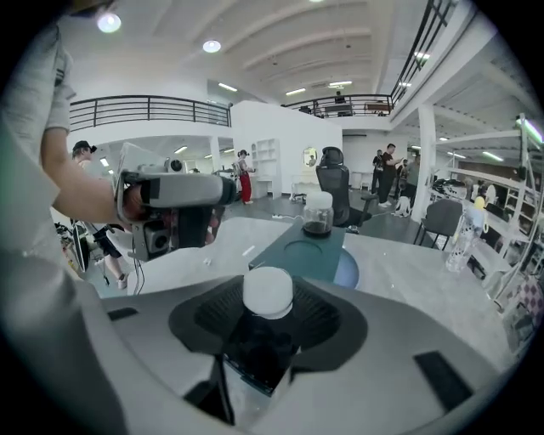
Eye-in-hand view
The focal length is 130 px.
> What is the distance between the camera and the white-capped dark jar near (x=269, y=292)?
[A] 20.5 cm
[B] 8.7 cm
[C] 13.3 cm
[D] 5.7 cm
B
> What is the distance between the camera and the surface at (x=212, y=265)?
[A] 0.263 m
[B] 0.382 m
B
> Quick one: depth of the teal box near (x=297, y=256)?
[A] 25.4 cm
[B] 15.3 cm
A
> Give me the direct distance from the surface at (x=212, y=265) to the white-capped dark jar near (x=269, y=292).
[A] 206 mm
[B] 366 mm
B
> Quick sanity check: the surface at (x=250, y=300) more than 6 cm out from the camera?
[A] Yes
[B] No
A
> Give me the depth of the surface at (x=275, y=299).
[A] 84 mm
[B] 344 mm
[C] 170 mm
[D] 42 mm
A
